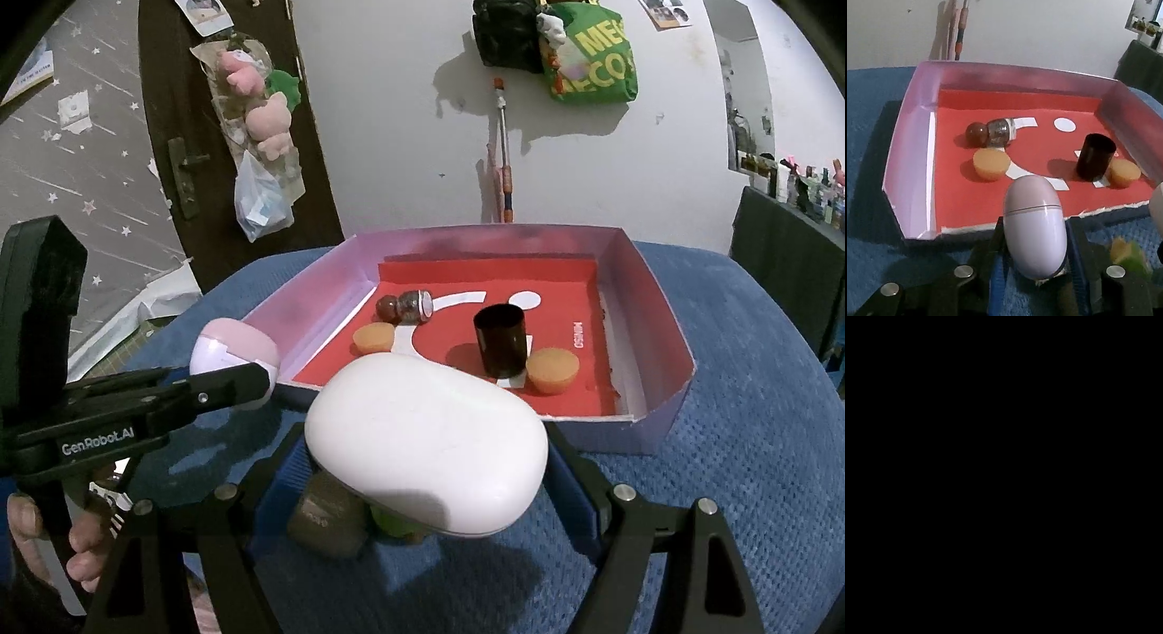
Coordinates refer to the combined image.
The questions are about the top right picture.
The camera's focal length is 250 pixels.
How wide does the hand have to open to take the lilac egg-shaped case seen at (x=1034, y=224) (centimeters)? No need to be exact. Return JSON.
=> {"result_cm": 2}
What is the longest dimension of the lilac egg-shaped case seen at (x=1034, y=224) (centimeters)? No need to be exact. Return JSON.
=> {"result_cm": 4}
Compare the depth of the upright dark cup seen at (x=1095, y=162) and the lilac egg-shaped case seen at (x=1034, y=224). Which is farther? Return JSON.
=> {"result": "upright dark cup"}
